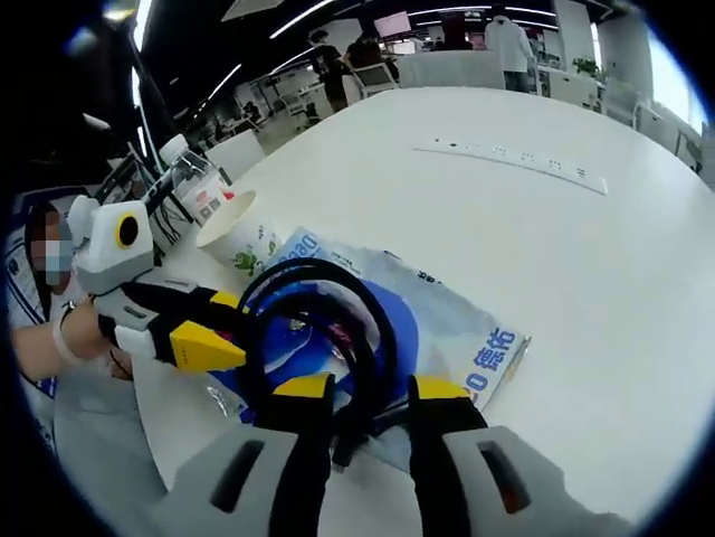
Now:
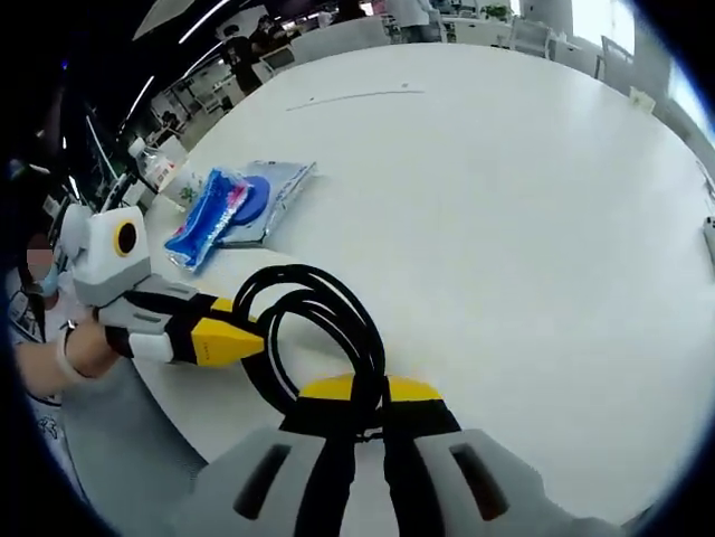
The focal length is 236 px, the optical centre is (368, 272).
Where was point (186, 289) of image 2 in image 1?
moved
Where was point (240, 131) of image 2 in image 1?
[339, 158]
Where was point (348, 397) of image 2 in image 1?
on the gripper
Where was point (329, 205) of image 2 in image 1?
[530, 429]
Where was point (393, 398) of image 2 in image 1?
on the gripper
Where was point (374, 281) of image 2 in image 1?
out of view
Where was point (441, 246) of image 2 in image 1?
out of view
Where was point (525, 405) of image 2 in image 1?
out of view
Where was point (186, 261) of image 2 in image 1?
[237, 409]
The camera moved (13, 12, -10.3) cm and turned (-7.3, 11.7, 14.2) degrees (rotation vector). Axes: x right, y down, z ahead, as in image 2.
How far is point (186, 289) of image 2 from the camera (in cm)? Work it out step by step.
Match in image 1: it moved, so can't triangulate
Depth ≈ 15.2 cm
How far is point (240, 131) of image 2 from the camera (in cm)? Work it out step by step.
Match in image 1: (339, 158)
Lens distortion: too large to triangulate
Depth ≈ 43.0 cm
